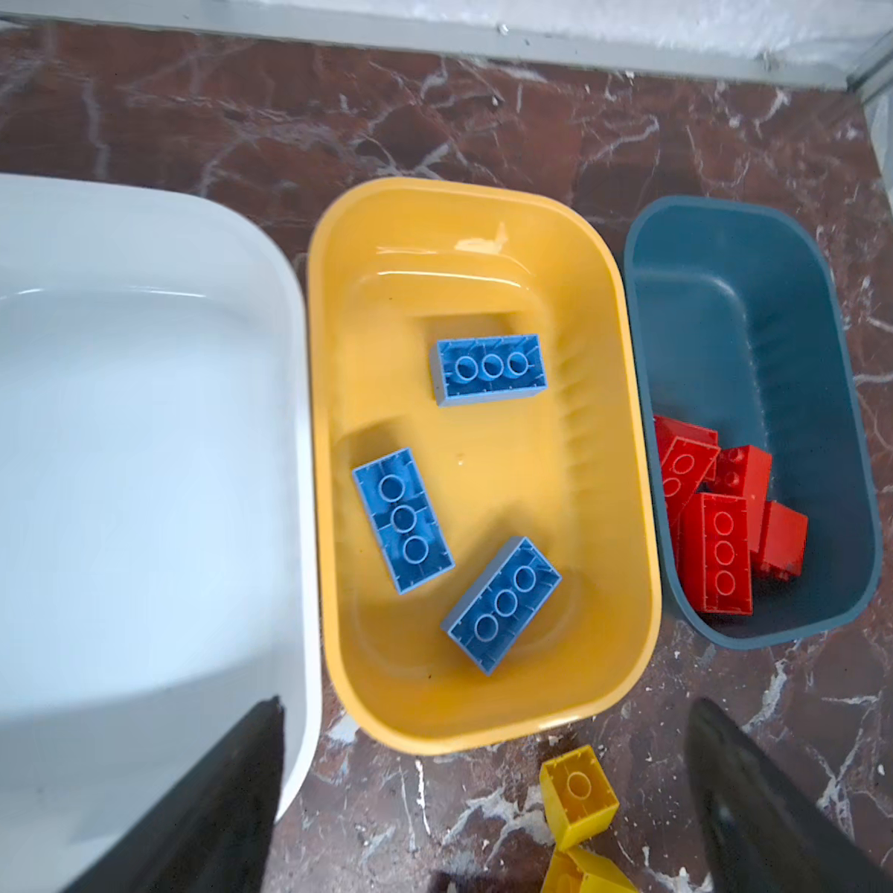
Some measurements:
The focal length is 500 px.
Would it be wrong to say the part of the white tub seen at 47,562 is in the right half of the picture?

yes

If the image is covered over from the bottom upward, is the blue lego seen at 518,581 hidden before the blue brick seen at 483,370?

yes

